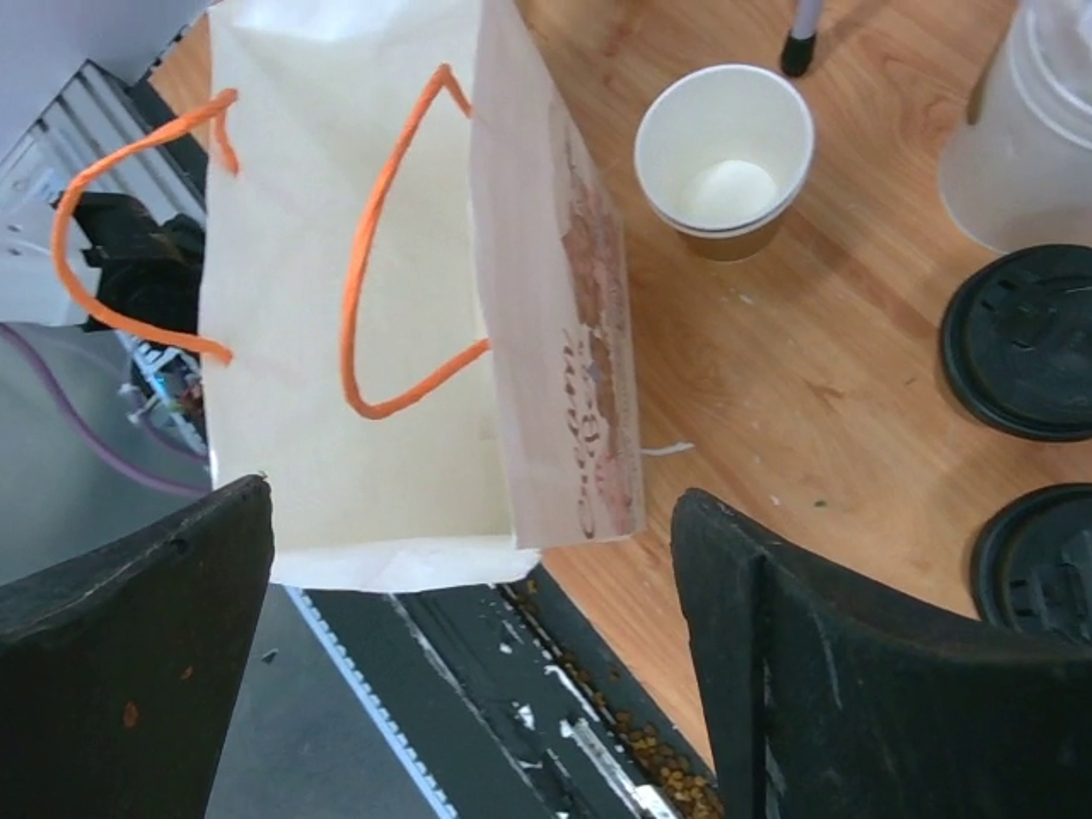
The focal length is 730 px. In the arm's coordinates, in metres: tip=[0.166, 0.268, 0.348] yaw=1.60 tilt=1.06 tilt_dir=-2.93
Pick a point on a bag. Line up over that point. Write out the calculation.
Bag: pixel (347, 461)
Where the gripper would land: (662, 511)
Error right in the image: about -0.089 m
Error up in the image: about 0.017 m
Image right, in the arm's axes = (cos(yaw), sin(yaw)) = (cos(1.60), sin(1.60)) = (-0.029, 1.000)
Image up, in the arm's axes = (-sin(yaw), cos(yaw)) = (-1.000, -0.029)
Move = error right * image right + error up * image up = -0.089 * (-0.029, 1.000) + 0.017 * (-1.000, -0.029) = (-0.014, -0.089) m
Target = tip + move = (0.166, 0.268) + (-0.014, -0.089) = (0.152, 0.179) m
Length of the move = sqrt((-0.014)^2 + (-0.089)^2) = 0.090 m
Lined up before moving (within 0.02 m)? 0.090 >= 0.02, so no
